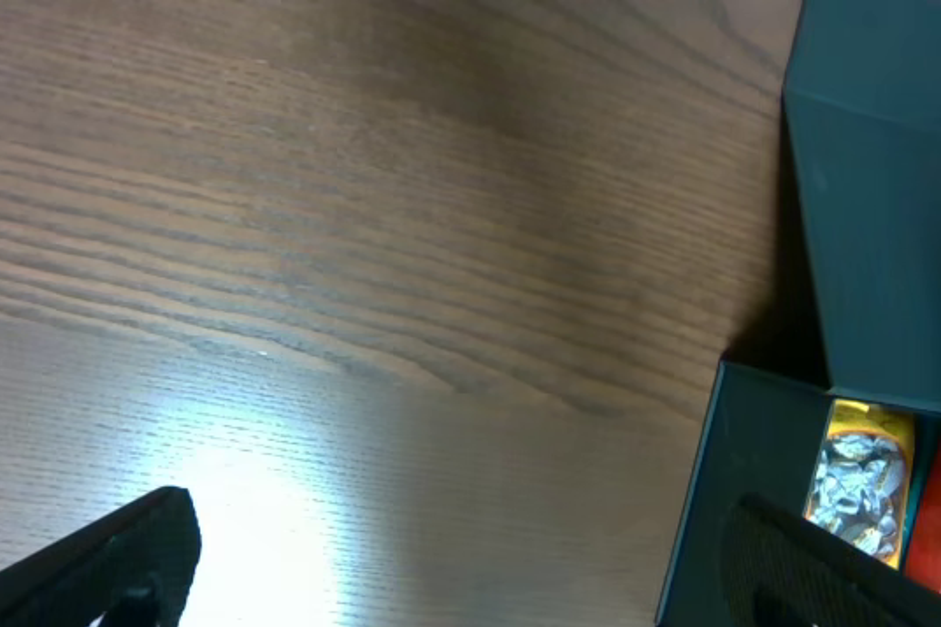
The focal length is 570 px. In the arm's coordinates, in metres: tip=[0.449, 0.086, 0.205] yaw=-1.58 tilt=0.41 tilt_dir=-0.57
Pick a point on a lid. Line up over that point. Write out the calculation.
Lid: at (899, 71)
Going straight down, the gripper lands at: (360, 338)
Offset right in the picture ≈ 0.331 m
Offset up in the picture ≈ 0.161 m
Picture right, in the arm's axes = (cos(yaw), sin(yaw)) = (cos(-1.58), sin(-1.58)) = (-0.009, -1.000)
Picture up, in the arm's axes = (-sin(yaw), cos(yaw)) = (1.000, -0.009)
Move = offset right × picture right + offset up × picture up = 0.331 × (-0.009, -1.000) + 0.161 × (1.000, -0.009) = (0.158, -0.332) m
New position = tip + move = (0.449, 0.086) + (0.158, -0.332) = (0.607, -0.246) m
Length of the move = √(0.158² + (-0.332)²) = 0.368 m
Lined up already (within 0.02 m)? 0.368 ≥ 0.02, so no
